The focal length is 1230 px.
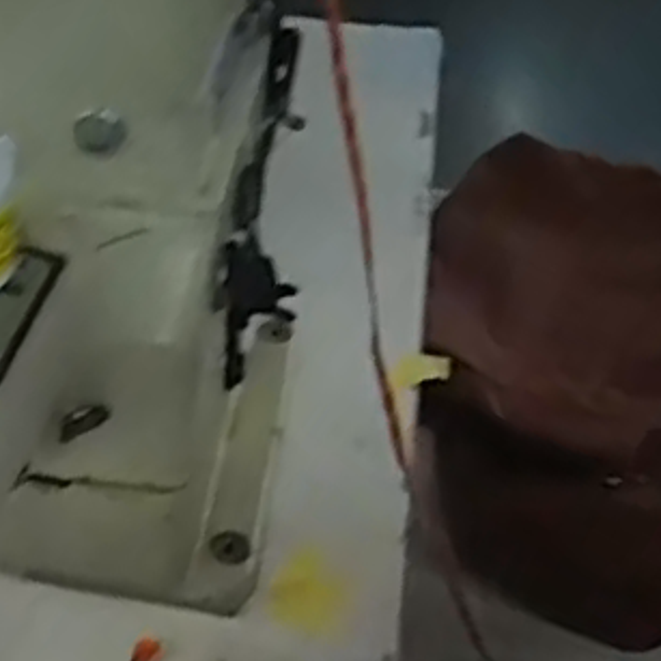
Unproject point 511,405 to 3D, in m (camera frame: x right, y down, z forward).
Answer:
(0.101, 0.042, 0.708)

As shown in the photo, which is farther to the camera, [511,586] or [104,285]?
[511,586]

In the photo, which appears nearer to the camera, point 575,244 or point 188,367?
point 188,367

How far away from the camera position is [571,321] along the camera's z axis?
79.7 centimetres

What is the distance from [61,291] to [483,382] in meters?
0.42

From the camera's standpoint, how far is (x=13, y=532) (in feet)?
1.42

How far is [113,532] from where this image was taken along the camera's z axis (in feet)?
1.41

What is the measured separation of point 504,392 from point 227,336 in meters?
0.29

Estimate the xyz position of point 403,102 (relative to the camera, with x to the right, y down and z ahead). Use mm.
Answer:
(42, -131, 701)

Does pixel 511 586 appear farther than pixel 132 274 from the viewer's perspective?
Yes

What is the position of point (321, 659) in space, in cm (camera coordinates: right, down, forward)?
(-0.3, 10.7, 41.3)

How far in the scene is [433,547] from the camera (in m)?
0.71

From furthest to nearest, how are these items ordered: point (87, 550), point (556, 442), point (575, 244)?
point (575, 244) > point (556, 442) > point (87, 550)

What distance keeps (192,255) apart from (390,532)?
0.16 metres

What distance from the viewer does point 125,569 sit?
0.43 m

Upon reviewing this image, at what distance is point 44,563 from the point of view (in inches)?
17.19

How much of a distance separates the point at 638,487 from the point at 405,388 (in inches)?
7.19

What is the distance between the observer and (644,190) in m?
0.86

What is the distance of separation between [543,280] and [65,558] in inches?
18.84

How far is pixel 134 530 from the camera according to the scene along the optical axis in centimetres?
42.9

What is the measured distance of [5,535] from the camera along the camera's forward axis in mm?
433

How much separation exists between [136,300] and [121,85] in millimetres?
62

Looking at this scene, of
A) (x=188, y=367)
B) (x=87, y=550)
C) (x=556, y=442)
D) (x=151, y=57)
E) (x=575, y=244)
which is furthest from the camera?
(x=575, y=244)
